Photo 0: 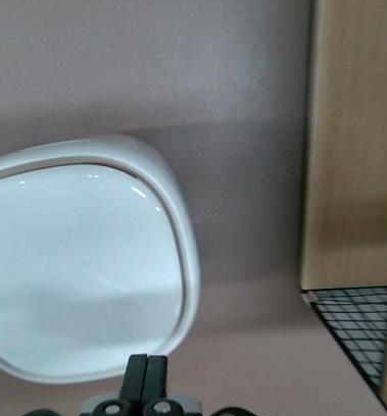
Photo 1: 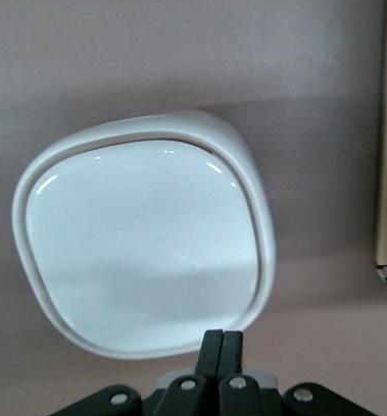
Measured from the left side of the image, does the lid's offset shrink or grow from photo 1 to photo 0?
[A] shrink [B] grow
A
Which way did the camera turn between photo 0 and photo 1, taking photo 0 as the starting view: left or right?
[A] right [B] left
B
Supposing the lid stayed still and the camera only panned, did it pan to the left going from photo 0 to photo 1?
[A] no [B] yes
B
